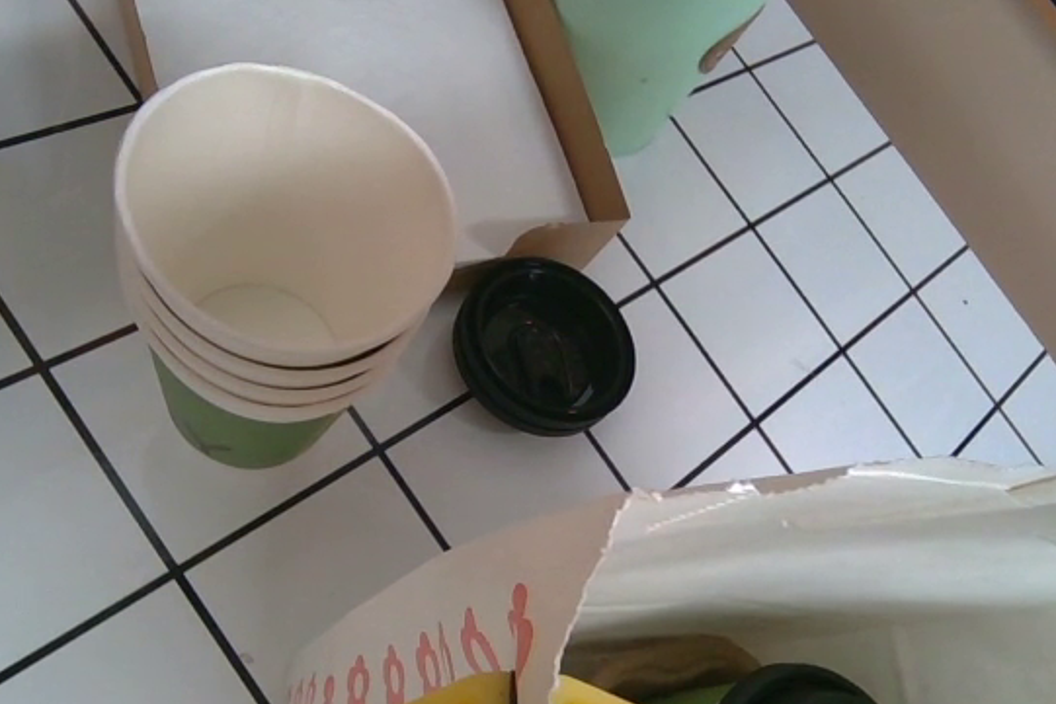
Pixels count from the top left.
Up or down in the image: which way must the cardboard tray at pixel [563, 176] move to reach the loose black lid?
down
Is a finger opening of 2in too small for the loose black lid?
yep
